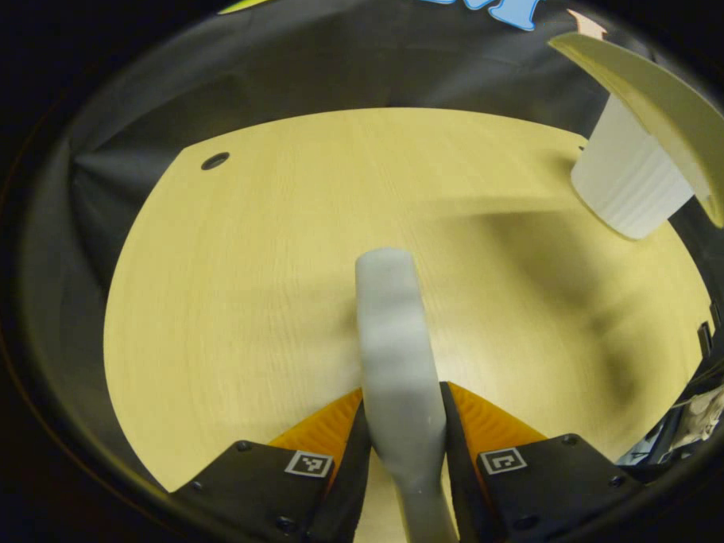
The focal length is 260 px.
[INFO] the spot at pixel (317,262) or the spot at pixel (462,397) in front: spot at pixel (462,397)
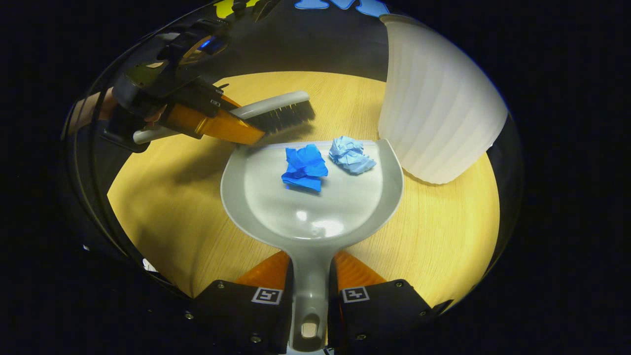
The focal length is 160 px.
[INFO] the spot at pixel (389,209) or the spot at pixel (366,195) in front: spot at pixel (389,209)
